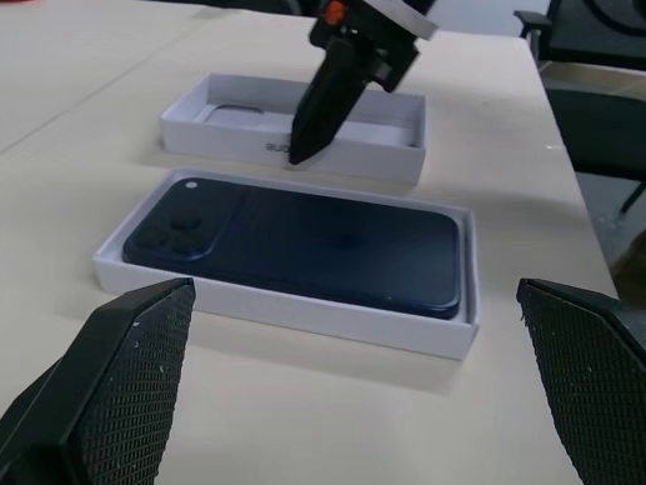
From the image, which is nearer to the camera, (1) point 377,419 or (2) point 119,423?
(2) point 119,423

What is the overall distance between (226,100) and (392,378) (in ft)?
0.888

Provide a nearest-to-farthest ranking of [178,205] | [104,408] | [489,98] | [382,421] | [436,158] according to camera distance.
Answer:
[104,408] < [382,421] < [178,205] < [436,158] < [489,98]

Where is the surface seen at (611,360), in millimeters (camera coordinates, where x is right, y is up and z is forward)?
(43, -17, 73)

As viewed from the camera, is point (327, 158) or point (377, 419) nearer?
point (377, 419)

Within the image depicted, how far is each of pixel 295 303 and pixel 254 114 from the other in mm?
217

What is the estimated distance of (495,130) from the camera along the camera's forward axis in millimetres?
395

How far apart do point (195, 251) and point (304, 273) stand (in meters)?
0.051

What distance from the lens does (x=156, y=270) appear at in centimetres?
21.3

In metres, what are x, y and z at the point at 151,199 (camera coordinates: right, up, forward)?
(-0.089, 0.022, 0.255)

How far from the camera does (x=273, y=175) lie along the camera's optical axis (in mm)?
319

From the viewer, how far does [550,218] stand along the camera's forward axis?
0.301 m

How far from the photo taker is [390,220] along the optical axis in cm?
25.3

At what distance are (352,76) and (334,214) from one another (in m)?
0.078

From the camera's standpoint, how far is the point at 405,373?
20.2 cm

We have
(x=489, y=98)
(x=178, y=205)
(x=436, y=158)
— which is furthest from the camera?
(x=489, y=98)

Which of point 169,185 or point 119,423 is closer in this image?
point 119,423

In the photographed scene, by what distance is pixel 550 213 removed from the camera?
0.306 meters

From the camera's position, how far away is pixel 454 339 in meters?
0.201

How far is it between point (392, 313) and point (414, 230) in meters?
0.061

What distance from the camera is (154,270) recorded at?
0.213 meters

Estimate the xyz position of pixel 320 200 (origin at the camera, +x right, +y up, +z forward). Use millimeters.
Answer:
(-1, 22, 264)

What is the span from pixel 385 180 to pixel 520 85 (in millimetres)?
253
